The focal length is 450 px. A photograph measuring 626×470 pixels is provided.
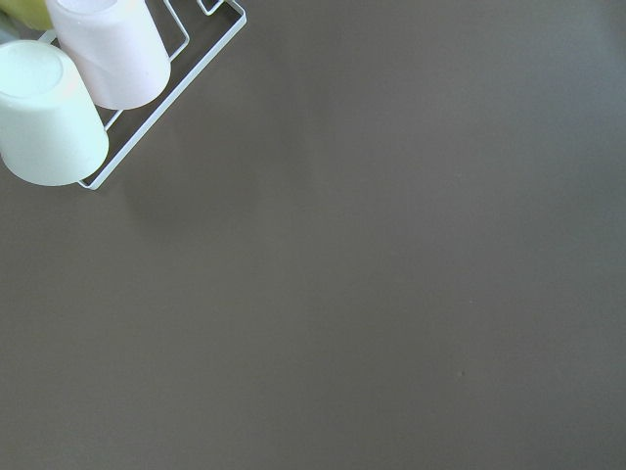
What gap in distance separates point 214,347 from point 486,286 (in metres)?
0.270

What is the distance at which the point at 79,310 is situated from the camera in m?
0.406

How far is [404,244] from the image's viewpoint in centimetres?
45.1

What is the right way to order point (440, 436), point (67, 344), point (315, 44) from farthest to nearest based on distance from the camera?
point (315, 44) > point (440, 436) > point (67, 344)

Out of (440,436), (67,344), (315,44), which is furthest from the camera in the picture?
(315,44)

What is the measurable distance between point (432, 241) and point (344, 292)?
10.2 centimetres

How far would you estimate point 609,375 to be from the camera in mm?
453

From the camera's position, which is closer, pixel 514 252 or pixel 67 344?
pixel 67 344

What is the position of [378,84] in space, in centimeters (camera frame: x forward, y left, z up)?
(46.4, -6.6, 15.6)

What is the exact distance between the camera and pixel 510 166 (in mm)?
467

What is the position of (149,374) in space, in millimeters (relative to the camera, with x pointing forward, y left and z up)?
(407, 147, -122)

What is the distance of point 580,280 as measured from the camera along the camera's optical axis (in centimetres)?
46.2

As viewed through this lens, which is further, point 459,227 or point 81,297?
point 459,227

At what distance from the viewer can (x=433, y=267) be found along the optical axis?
0.451 metres

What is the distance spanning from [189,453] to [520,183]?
41.1 centimetres

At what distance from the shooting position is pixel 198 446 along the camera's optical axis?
404 millimetres

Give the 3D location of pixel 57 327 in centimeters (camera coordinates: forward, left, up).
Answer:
(40.3, 22.7, -8.0)

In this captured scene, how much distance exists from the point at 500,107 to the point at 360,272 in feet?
0.745

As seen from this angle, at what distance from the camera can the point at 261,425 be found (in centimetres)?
41.4

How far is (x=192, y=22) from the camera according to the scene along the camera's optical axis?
1.435 ft

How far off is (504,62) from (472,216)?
16.9 cm

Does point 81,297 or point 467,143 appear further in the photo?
point 467,143

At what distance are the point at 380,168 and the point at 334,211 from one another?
6.5 centimetres
